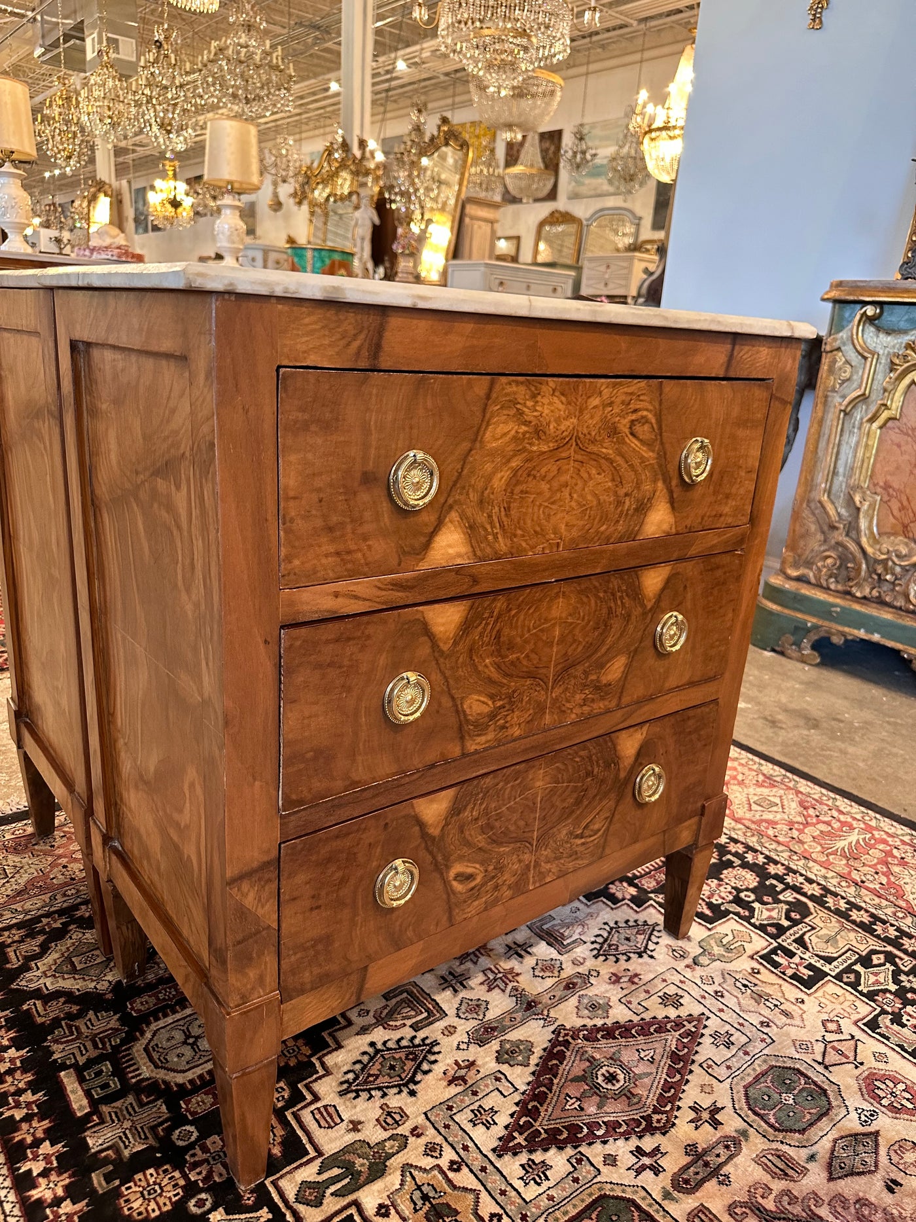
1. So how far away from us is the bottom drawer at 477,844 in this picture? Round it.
It's about 135 cm away.
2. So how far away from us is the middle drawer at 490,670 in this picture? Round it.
It's about 129 cm away.
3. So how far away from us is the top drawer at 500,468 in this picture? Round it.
It's about 123 cm away.
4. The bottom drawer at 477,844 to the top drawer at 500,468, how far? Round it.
45 cm
